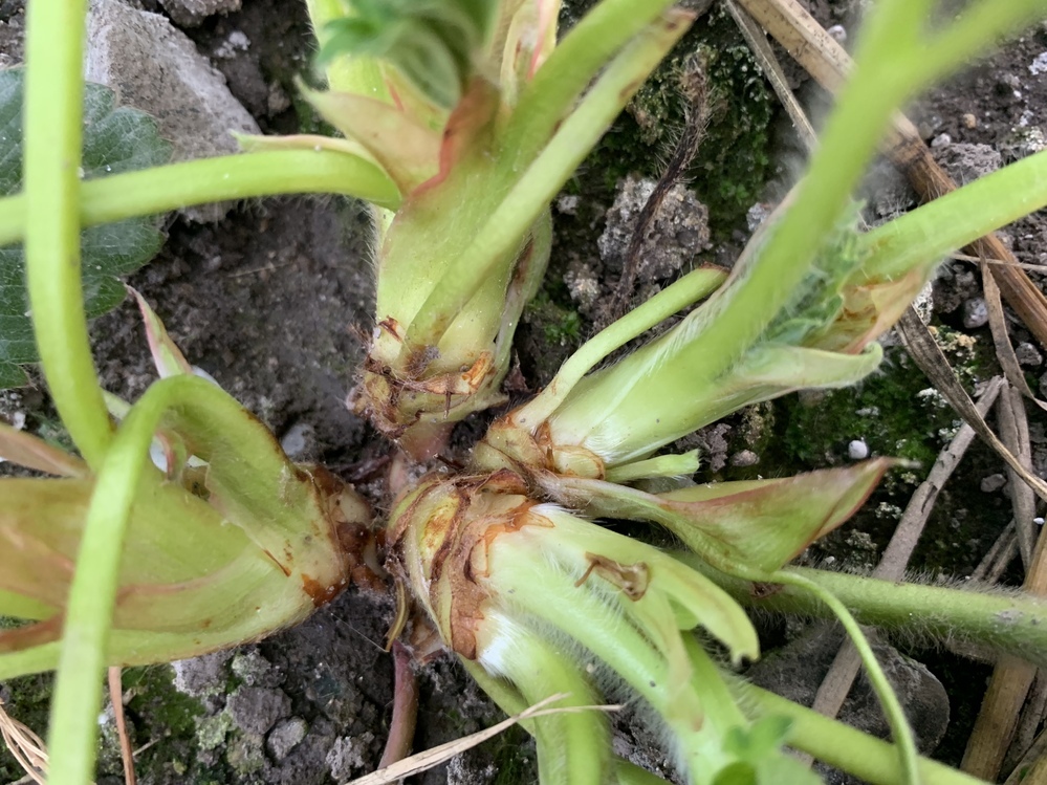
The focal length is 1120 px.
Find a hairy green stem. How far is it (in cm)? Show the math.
Location: (541, 181)
Endpoints: (406, 354), (676, 15)
Span in pixels = √((676 − 406)² + (354 − 15)²) = 433 px
True span ≈ 5.0 cm
Distance from the camera = focal length × true span ÷ span in pixels = 1120 × 5.0 ÷ 433 = 12.9 cm
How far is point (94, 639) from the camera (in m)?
0.107
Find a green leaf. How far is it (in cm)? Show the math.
Location: (740, 511)
Endpoints: (548, 493), (863, 502)
Span in pixels = √((863 − 548)² + (502 − 493)²) = 315 px
True span ≈ 3.7 cm
Distance from the camera = focal length × true span ÷ span in pixels = 1120 × 3.7 ÷ 315 = 13.2 cm
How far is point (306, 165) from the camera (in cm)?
12.9
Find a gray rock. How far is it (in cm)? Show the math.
Location: (862, 698)
Endpoints: (757, 662), (947, 717)
Span in pixels = √((947 − 757)² + (717 − 662)²) = 198 px
True span ≈ 3.1 cm
Distance from the camera = focal length × true span ÷ span in pixels = 1120 × 3.1 ÷ 198 = 17.5 cm
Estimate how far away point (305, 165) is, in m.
0.128
